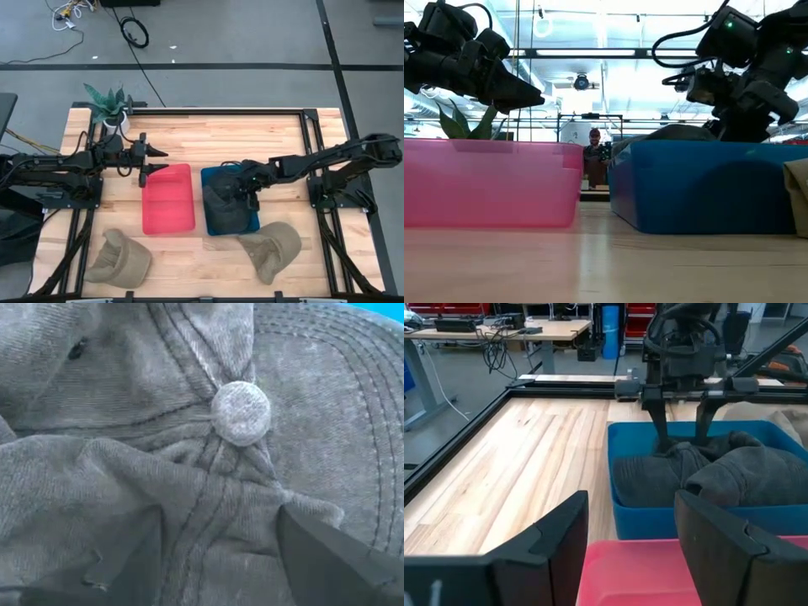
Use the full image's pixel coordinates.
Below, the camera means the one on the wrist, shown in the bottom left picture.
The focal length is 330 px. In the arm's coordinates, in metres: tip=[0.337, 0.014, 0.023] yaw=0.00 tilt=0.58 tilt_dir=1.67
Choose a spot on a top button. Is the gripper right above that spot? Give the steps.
Top button: pixel (241, 412)
Going straight down, the gripper lands at: (222, 520)
Error right in the image ≈ 0.006 m
Error up in the image ≈ 0.032 m
Image right, in the arm's axes = (cos(yaw), sin(yaw)) = (cos(0.00), sin(0.00)) = (1.000, 0.000)
Image up, in the arm's axes = (-sin(yaw), cos(yaw)) = (0.000, 1.000)
Move = error right × image right + error up × image up = 0.006 × (1.000, 0.000) + 0.032 × (0.000, 1.000) = (0.006, 0.032) m
Target = tip + move = (0.337, 0.014) + (0.006, 0.032) = (0.343, 0.046) m
Distance to move = √(0.006² + 0.032²) = 0.033 m
Lined up (within 0.02 m)? 0.033 ≥ 0.02, so no
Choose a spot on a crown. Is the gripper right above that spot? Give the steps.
Crown: pixel (214, 498)
Going straight down, the gripper lands at: (222, 520)
Error right in the image ≈ -0.003 m
Error up in the image ≈ 0.006 m
Image right, in the arm's axes = (cos(yaw), sin(yaw)) = (cos(0.00), sin(0.00)) = (1.000, 0.000)
Image up, in the arm's axes = (-sin(yaw), cos(yaw)) = (0.000, 1.000)
Move = error right × image right + error up × image up = -0.003 × (1.000, 0.000) + 0.006 × (0.000, 1.000) = (-0.003, 0.006) m
Target = tip + move = (0.337, 0.014) + (-0.003, 0.006) = (0.334, 0.020) m
Distance to move = √((-0.003)² + 0.006²) = 0.007 m
Lined up (within 0.02 m)? 0.007 < 0.02, so yes
